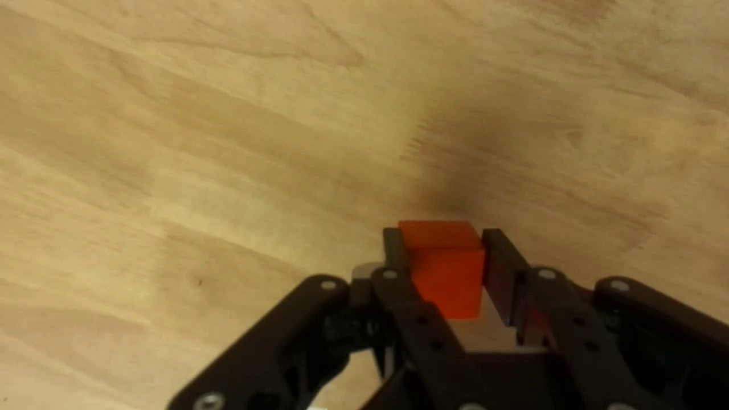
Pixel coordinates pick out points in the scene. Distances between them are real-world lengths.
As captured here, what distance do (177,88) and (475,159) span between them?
14.3cm

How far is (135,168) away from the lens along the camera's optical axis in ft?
0.69

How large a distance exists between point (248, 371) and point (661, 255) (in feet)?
0.72

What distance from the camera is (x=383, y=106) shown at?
19.2 cm

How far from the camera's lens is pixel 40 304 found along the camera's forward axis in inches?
9.80

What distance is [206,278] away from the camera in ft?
0.78

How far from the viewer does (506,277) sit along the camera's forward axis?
0.14 meters

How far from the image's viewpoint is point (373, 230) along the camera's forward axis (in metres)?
0.22

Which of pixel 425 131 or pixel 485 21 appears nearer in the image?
pixel 485 21

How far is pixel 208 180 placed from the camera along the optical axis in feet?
0.69

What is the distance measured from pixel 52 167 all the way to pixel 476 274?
212 millimetres

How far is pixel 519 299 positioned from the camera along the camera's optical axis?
0.13 metres

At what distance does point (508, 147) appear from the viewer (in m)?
0.20

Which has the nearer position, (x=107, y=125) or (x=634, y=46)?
(x=634, y=46)

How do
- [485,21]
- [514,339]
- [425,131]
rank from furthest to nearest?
[514,339], [425,131], [485,21]

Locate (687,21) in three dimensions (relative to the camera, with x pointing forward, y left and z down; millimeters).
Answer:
(171, -131, -76)

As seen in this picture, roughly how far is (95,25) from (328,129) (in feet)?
0.36

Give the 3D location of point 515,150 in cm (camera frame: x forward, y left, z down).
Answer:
(19.8, -7.1, -2.7)

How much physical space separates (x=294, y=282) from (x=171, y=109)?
10.9 cm

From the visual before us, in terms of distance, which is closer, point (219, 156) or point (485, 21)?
point (485, 21)

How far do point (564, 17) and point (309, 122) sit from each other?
117mm

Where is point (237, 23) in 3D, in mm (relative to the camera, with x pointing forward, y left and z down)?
(179, 55, -79)

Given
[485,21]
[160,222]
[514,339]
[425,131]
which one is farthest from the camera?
[514,339]
